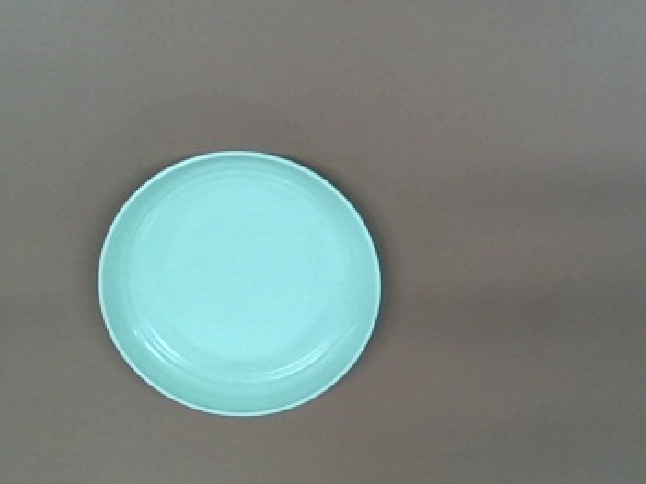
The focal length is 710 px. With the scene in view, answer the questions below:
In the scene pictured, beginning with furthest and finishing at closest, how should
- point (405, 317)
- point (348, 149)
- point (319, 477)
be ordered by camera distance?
point (319, 477) > point (405, 317) > point (348, 149)

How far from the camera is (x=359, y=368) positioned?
1.803 ft

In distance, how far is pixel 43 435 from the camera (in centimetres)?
56.0

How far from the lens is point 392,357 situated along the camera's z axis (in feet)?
1.796

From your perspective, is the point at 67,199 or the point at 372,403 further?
the point at 372,403

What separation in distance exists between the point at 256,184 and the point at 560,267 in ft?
0.767

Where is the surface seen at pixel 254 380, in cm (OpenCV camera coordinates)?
(-5.1, 10.4, 54.0)

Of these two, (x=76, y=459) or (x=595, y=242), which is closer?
(x=595, y=242)

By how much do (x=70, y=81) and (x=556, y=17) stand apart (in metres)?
0.332

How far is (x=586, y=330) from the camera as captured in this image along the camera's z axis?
544 millimetres

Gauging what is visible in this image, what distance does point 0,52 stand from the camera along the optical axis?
1.570 feet

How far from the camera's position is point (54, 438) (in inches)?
22.09

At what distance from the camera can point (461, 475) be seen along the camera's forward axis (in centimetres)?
57.9

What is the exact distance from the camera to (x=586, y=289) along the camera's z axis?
21.04 inches

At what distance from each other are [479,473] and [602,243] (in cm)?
21.3

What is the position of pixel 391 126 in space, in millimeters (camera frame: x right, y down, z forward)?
(48, -81, 498)

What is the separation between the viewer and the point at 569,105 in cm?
49.6

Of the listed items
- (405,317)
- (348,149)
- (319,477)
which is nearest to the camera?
(348,149)

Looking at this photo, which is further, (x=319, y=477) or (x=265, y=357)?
(x=319, y=477)

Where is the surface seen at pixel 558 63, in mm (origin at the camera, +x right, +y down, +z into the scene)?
(163, -123, 488)

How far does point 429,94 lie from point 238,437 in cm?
30.1

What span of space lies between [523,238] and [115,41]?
12.52 inches

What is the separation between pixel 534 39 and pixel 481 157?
0.287 feet
